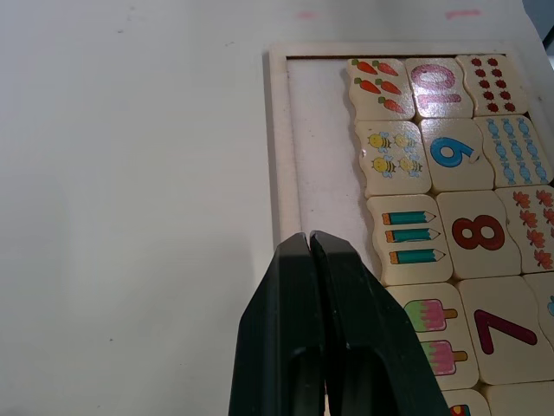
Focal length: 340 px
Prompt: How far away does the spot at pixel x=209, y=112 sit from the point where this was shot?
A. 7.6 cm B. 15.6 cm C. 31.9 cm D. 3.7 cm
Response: B. 15.6 cm

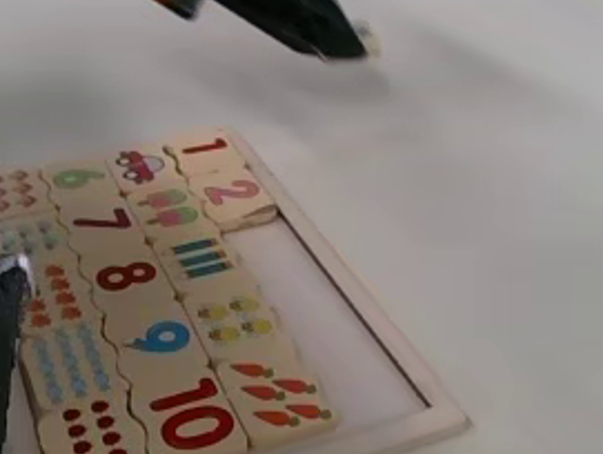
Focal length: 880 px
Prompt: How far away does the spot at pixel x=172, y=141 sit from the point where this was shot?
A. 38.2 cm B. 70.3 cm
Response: A. 38.2 cm

